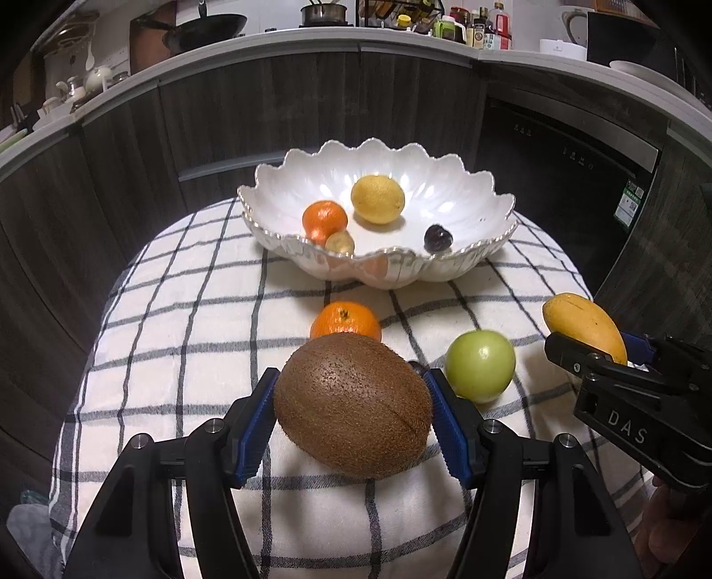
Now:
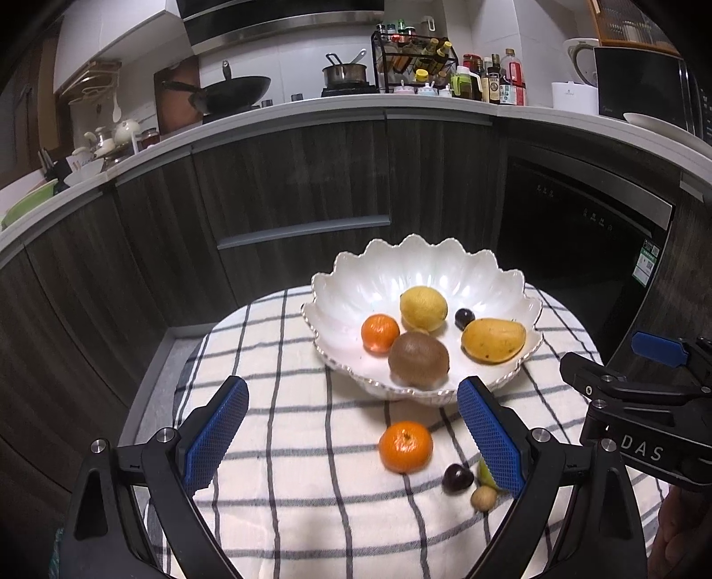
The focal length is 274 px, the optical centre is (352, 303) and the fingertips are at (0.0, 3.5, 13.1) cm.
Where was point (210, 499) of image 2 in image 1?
[116, 407]
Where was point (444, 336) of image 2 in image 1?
[401, 230]
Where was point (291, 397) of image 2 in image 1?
[220, 289]
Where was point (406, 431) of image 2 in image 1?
[343, 309]
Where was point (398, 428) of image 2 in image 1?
[334, 306]
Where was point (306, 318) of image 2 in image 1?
[243, 201]
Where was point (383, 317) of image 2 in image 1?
[329, 203]
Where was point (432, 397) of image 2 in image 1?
[377, 259]
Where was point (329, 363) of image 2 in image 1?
[264, 240]
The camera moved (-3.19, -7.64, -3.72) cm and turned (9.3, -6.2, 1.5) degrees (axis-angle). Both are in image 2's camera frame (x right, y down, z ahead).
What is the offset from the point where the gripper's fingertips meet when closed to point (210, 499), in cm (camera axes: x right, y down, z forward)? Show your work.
Match in image 1: (116, 407)
Lens distortion: too large to triangulate
Depth by eye: about 18.7 cm
Right of the camera: about -13.8 cm
Down from the camera: about 18.9 cm
From the fingertips = (right, down, depth) - fingertips = (-13.8, 18.9, 18.7) - (0.0, 3.5, 13.1) = (-13.8, 15.4, 5.6) cm
Is that point where the fingertips would close? no
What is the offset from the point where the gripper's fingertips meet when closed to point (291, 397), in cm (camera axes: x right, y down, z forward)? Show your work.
Match in image 1: (220, 289)
Lens distortion: too large to triangulate
Depth by eye: about 29.0 cm
Right of the camera: about -6.9 cm
Down from the camera: about 10.7 cm
From the fingertips = (right, down, depth) - fingertips = (-6.9, 10.7, 29.0) - (0.0, 3.5, 13.1) = (-6.9, 7.2, 15.9) cm
Is that point where the fingertips would close? no
